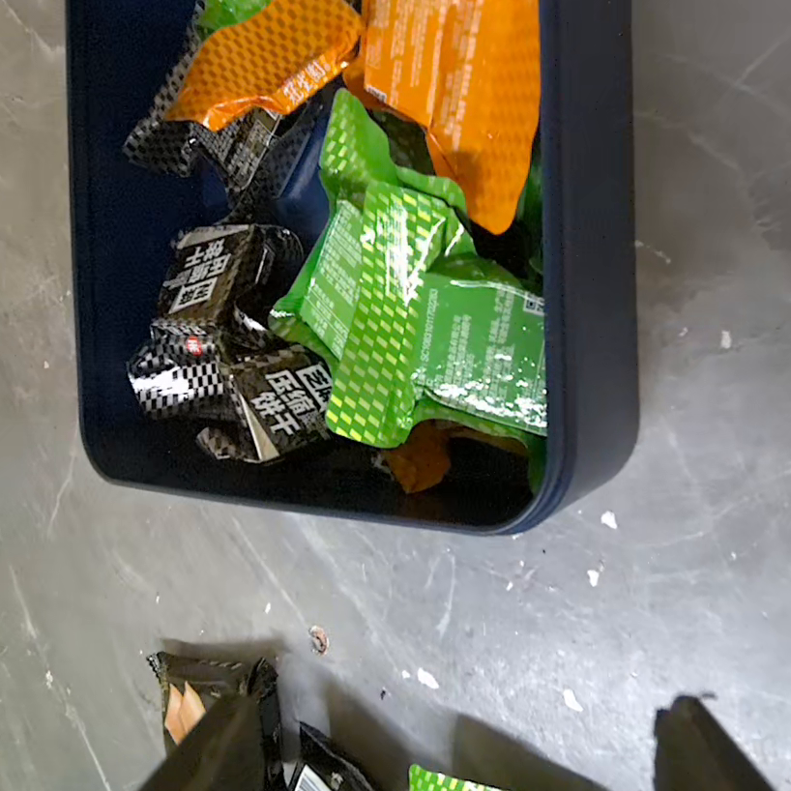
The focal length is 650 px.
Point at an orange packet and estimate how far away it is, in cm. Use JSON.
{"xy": [280, 55], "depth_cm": 20.2}
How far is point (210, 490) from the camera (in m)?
0.203
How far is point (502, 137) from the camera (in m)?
0.164
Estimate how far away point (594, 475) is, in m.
0.167
